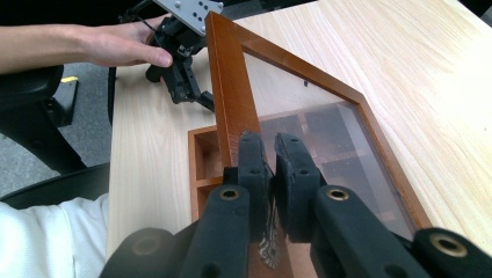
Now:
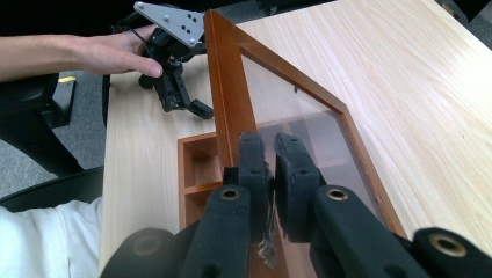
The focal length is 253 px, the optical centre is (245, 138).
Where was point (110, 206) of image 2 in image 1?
[117, 202]
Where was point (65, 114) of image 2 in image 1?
[67, 114]
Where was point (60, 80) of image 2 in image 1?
[63, 80]
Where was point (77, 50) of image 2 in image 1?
[83, 40]
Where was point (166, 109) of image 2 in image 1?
[175, 101]
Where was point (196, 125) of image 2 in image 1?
[206, 118]
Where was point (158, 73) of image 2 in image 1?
[168, 63]
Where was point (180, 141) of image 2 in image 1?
[190, 133]
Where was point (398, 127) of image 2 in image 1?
[416, 120]
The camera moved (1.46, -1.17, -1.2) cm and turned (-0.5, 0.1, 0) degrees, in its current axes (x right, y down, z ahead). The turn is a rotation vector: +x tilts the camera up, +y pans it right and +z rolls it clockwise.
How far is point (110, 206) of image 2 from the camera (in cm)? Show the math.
Same point in image 1: (117, 202)
Lens distortion: small
Without the rotation = (117, 202) rotated by (0.5, -0.1, 0) degrees = (117, 200)
Disparity in x = 117 − 110 = 7 px, too small to triangulate
Estimated depth ≈ 32.0 cm
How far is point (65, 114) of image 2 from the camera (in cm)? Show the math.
Same point in image 1: (67, 114)
Lens distortion: small
Without the rotation = (67, 114) rotated by (0.5, -0.1, 0) degrees = (66, 112)
Disparity in y = 112 − 114 = -2 px, too small to triangulate
Estimated depth ≈ 124.8 cm
